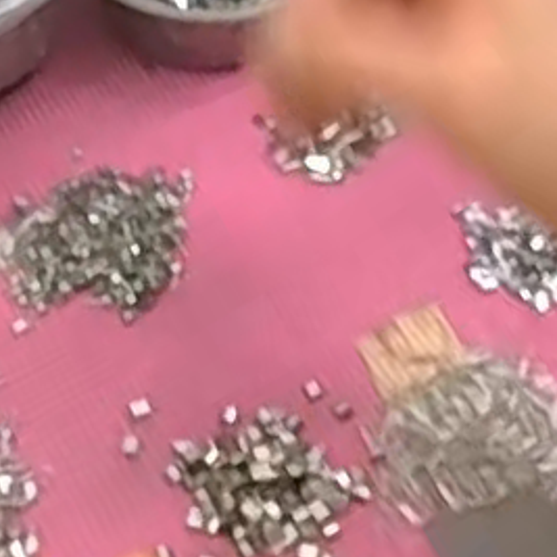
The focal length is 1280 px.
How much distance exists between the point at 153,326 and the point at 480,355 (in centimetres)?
11.8

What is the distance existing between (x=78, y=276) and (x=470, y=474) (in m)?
0.155

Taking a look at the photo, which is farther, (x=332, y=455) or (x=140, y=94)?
(x=140, y=94)

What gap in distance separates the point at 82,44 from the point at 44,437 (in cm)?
17.5

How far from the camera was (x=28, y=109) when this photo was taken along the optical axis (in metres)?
0.516

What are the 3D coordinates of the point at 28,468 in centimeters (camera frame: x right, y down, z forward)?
(-8.5, 6.4, 43.9)

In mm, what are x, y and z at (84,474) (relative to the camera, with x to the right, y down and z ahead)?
(-66, 66, 440)

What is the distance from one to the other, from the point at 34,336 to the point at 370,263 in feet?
0.424

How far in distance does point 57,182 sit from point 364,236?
0.122 m

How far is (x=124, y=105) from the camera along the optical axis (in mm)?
521

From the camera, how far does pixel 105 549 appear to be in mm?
427

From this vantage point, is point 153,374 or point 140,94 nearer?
point 153,374

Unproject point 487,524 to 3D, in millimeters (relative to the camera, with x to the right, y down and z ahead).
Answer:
(69, 81, 438)

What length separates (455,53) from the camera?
0.325 meters

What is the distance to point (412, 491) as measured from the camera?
442mm

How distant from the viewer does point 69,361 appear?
0.460m

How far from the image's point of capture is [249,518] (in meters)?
0.431

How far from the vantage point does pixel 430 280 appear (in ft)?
1.592

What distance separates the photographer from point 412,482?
443 millimetres

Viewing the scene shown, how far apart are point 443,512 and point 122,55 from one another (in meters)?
0.228
